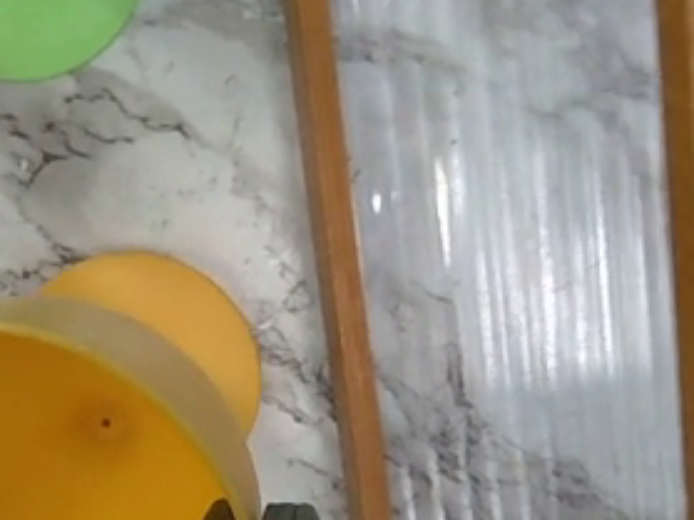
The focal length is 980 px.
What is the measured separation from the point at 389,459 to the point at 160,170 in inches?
4.59

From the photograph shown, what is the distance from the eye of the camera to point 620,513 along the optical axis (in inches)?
13.11

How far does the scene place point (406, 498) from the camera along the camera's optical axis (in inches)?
12.50

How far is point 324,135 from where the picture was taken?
28.3 cm

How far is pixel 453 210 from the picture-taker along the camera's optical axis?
1.039 ft

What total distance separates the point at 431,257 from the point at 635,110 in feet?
0.27

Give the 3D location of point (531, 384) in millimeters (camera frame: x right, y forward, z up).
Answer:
(61, 324, -42)

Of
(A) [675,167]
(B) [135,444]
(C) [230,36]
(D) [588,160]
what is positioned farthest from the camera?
(D) [588,160]

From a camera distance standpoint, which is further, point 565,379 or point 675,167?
point 565,379

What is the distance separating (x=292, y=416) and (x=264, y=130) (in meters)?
0.09

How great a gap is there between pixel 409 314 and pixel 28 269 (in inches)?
4.66

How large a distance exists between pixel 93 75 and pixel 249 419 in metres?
0.11

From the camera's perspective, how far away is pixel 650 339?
332 millimetres

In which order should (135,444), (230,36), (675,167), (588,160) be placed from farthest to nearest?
(588,160)
(230,36)
(135,444)
(675,167)

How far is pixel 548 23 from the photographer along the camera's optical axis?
320mm

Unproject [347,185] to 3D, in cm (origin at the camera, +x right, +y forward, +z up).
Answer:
(0.0, 28.2, 2.0)

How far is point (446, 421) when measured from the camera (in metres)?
0.32

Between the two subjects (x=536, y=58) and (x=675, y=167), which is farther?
(x=536, y=58)

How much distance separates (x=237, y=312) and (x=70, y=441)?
117 mm

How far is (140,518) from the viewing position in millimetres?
185

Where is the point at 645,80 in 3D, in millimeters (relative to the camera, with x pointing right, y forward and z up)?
(95, 327, 56)

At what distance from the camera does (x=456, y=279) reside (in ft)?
1.04
